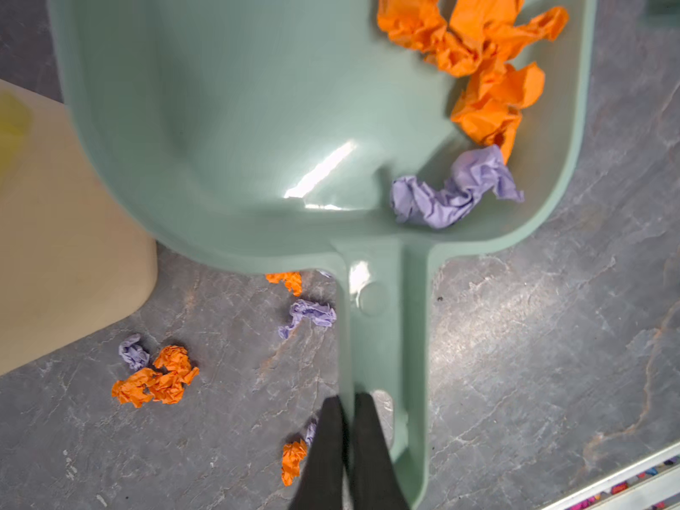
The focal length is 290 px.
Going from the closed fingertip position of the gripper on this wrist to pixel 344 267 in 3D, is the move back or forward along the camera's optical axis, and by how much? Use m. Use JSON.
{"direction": "back", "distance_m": 0.018}

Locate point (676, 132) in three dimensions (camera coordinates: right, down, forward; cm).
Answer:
(25.7, -8.7, 21.6)

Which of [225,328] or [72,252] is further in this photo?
[225,328]

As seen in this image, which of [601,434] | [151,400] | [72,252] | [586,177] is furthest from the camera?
[151,400]

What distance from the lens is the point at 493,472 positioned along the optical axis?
0.890ft

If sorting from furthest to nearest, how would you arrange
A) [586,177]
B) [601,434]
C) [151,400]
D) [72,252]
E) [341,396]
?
[151,400] > [601,434] > [586,177] > [72,252] > [341,396]

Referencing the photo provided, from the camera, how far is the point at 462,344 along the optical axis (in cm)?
26.0

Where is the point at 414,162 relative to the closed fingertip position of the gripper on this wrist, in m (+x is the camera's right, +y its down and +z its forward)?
(0.029, -0.083, 0.015)

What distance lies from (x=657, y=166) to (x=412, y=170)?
0.812 feet

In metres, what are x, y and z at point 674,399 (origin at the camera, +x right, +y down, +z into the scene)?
(0.281, 0.113, 0.240)

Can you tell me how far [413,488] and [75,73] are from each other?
0.437 ft

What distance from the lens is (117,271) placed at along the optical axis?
0.24 meters

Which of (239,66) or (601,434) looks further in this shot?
(601,434)

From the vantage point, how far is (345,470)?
81 millimetres

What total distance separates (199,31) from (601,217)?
0.29 m

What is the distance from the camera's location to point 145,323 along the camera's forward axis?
0.31 metres

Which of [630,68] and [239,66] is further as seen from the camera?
[630,68]

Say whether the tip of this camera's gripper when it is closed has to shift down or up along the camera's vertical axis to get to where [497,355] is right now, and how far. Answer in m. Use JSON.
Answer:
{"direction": "down", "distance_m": 0.034}

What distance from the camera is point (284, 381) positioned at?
0.956 ft

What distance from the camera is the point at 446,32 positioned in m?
0.10

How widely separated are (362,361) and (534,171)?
3.38 inches

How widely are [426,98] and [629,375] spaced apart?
295 mm

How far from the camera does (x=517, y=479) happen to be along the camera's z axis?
0.27 metres

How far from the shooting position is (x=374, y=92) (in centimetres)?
10.1

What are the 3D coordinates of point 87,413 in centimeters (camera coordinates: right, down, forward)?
(-29.3, 17.2, 33.6)

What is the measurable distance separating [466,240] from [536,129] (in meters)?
0.05

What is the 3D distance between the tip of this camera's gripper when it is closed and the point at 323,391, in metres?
0.21
